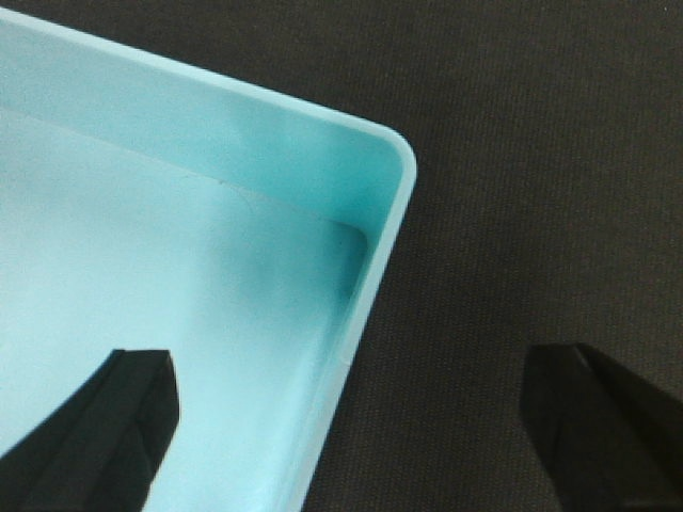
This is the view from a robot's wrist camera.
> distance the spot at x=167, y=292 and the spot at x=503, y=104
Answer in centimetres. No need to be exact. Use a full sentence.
Measured point to point, the spot at x=167, y=292 and the spot at x=503, y=104 are 18cm apart.
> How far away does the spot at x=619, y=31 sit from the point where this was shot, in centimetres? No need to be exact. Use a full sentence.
The camera is separated from the spot at x=619, y=31 by 26cm.
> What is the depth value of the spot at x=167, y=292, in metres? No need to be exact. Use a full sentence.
The depth of the spot at x=167, y=292 is 0.24m.
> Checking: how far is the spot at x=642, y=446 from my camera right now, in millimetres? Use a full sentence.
The spot at x=642, y=446 appears at a camera distance of 80mm.
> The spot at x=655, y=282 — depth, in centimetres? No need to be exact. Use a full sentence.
The estimated depth of the spot at x=655, y=282 from the camera is 24cm.
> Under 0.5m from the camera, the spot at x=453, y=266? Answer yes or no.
yes
